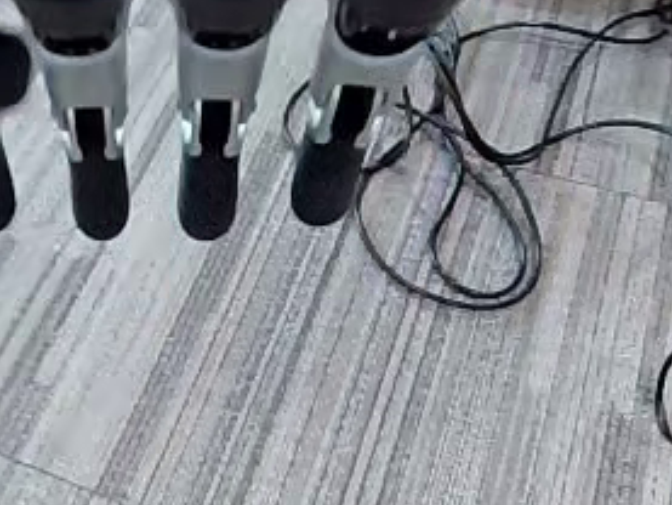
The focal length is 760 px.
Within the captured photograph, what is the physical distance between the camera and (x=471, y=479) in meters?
0.610

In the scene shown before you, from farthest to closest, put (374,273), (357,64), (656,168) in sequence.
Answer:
(656,168) > (374,273) > (357,64)

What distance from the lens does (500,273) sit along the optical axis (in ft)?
2.418

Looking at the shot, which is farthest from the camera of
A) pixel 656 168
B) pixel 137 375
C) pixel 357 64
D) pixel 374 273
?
pixel 656 168

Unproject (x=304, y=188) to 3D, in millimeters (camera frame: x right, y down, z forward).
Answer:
(-7, -13, 163)

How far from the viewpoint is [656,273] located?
75.8 cm

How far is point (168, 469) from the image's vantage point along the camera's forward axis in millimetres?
578

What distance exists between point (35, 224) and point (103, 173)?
0.586 metres

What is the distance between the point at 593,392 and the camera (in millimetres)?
675

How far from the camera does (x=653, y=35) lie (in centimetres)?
95.5

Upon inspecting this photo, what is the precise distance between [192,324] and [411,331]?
0.192 meters

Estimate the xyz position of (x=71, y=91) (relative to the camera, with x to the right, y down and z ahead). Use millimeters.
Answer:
(-51, -31, 146)

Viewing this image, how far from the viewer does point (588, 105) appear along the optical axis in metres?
0.880

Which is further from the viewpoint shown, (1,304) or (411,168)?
(411,168)

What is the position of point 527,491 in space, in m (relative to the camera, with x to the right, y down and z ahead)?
(0.149, 0.188, 0.612)

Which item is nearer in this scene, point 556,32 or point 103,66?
point 103,66

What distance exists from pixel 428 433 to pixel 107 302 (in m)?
0.301

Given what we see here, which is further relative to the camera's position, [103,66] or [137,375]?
[137,375]

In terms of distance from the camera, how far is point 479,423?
642 mm

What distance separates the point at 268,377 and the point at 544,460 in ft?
0.754

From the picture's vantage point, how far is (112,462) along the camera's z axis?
22.64 inches

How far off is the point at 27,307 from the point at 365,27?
607 mm

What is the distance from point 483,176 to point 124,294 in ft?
1.212
